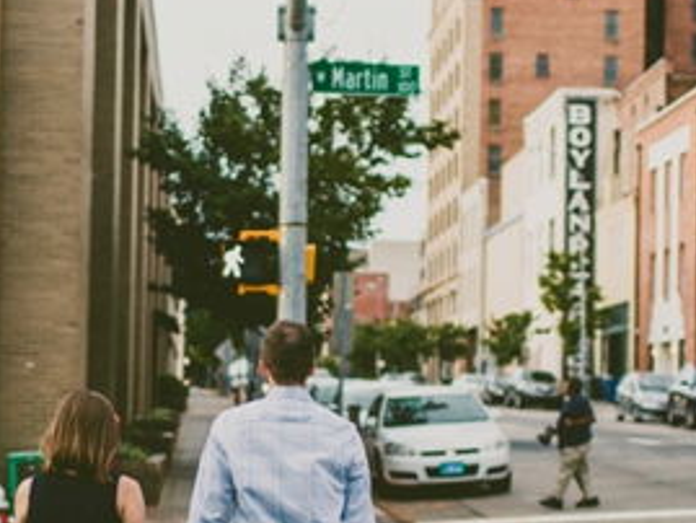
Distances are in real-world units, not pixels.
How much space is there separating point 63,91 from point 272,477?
14679mm

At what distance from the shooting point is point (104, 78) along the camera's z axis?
25.6 m

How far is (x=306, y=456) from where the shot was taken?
528cm

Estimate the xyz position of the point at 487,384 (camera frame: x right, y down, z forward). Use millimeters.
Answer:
(5928, 5267, 68300)

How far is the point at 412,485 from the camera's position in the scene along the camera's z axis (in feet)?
75.4

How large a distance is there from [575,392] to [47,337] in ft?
21.8

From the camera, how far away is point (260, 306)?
1496 centimetres

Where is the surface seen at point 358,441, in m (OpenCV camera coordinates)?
(0.04, 0.62, 5.43)

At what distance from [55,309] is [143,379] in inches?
723

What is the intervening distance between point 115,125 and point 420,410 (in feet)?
22.2

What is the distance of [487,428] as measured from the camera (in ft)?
76.6

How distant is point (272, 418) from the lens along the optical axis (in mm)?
5349

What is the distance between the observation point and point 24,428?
18509mm

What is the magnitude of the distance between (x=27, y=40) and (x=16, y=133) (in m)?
1.19

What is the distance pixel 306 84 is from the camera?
15209mm

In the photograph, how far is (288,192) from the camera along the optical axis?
1513cm

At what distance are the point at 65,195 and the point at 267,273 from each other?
4832 mm

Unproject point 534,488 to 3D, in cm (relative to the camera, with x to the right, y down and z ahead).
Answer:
(281, 343, 2415)
